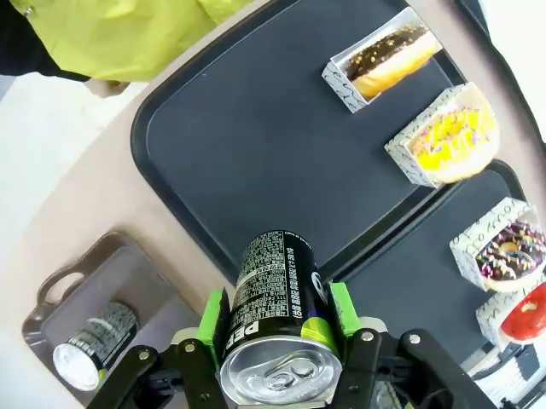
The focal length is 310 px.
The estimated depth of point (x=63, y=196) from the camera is 30 centimeters.
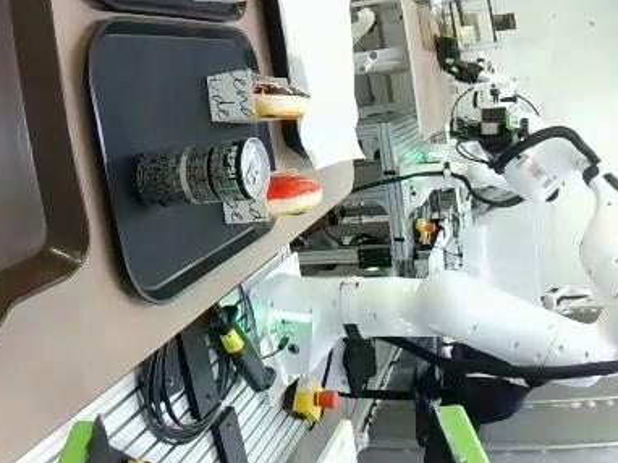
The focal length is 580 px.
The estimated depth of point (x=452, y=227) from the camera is 323 centimeters.
